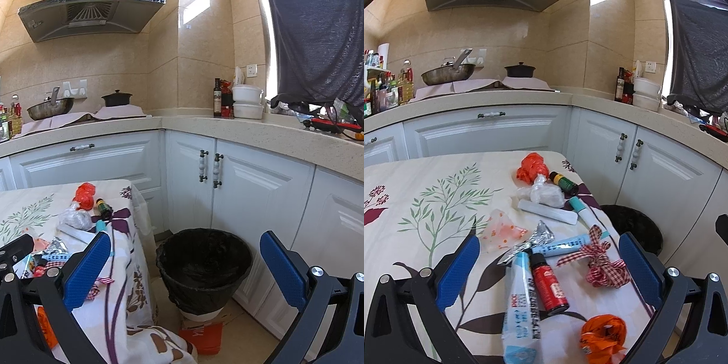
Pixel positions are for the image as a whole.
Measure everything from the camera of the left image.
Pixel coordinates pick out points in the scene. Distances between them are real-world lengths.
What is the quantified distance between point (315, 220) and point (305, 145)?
0.555 feet

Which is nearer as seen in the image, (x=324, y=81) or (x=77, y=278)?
(x=77, y=278)

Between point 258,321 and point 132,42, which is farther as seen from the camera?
point 132,42

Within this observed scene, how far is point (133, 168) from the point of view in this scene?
881 mm

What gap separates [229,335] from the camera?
49.0 cm

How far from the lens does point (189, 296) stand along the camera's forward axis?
378 millimetres

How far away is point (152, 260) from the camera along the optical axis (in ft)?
2.224

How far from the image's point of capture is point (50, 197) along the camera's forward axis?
0.417 m

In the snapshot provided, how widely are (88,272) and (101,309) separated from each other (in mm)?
127

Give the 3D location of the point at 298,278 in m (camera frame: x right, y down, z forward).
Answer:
(0.054, 0.045, 0.063)

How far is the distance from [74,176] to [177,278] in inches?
24.71

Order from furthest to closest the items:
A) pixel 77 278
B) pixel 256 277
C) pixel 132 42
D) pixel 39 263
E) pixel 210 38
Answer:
pixel 132 42 → pixel 210 38 → pixel 256 277 → pixel 39 263 → pixel 77 278

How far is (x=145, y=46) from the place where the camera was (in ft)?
3.716

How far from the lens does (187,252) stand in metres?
0.583

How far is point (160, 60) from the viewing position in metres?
1.021

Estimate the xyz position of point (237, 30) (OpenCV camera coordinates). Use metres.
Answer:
(0.378, -1.058, 0.892)

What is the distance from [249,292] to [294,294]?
2.069ft

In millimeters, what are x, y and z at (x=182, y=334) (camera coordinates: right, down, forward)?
(-1, 572, 502)

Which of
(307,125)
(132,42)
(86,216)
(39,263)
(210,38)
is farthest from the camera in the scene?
(132,42)

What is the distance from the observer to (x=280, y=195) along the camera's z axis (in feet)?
1.318

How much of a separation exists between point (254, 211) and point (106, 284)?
0.429m

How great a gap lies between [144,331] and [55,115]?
3.331 ft
